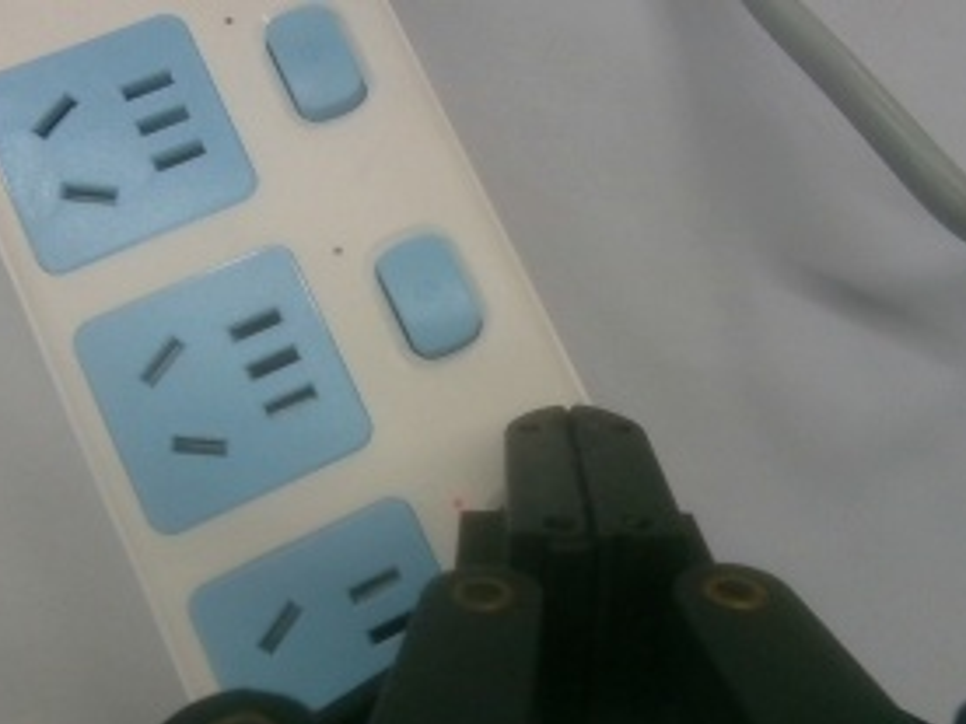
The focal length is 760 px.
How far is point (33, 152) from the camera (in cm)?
11.4
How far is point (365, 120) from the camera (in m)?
0.119
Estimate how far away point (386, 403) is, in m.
0.112
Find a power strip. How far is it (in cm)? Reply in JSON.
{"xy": [295, 337], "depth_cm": 11.3}
